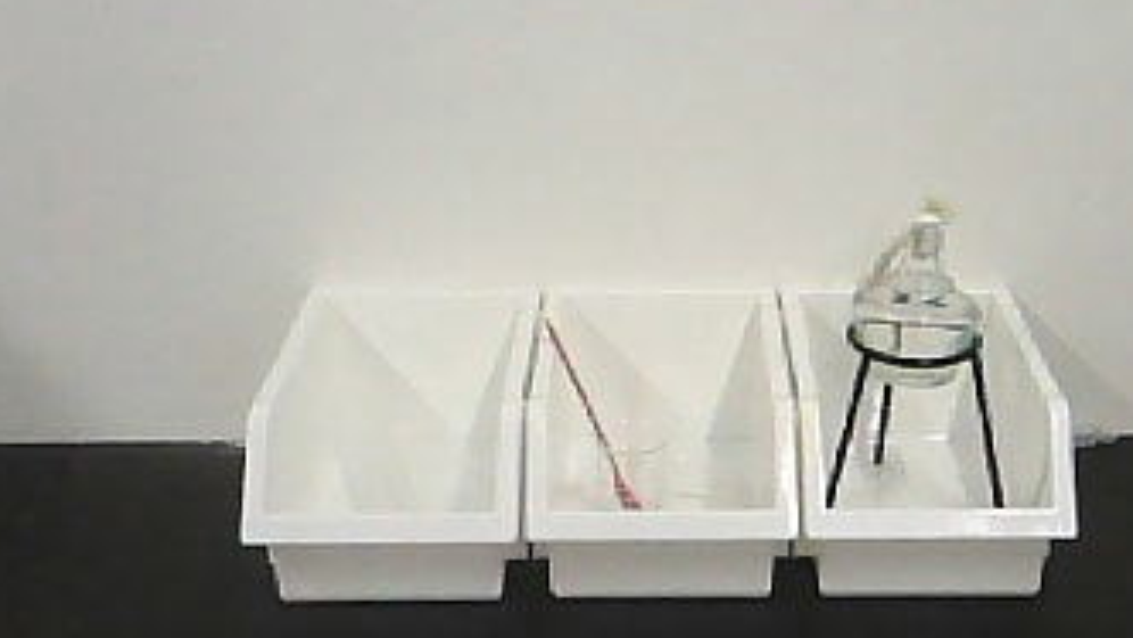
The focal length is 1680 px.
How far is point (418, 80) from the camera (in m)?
1.06
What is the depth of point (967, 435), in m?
1.15
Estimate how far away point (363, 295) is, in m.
1.11
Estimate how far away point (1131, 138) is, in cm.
108.1
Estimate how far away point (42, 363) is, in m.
1.15
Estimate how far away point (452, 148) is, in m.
1.08
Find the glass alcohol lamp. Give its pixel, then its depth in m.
(912, 322), 1.041 m
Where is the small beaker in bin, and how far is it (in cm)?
(622, 469), 106.1 cm
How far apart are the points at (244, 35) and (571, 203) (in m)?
0.23
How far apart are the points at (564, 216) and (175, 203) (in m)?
0.25
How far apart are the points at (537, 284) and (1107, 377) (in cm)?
39.3
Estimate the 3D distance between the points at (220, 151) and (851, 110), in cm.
40.7
